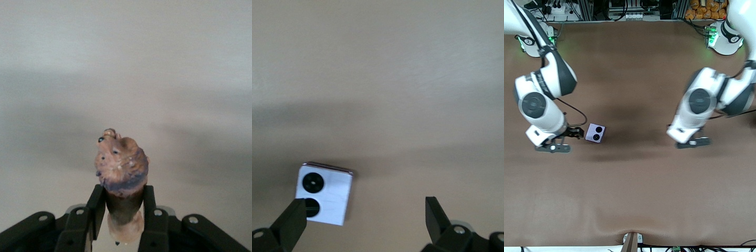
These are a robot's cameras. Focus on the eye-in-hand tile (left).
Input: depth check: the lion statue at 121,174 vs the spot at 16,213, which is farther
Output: the spot at 16,213
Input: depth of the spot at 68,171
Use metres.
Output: 0.323 metres
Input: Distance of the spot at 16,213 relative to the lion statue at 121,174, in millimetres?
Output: 329 millimetres
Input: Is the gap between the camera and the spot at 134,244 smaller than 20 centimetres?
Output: no
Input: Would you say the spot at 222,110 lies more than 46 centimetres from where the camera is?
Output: no
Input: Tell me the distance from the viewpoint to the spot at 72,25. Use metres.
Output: 0.268 metres
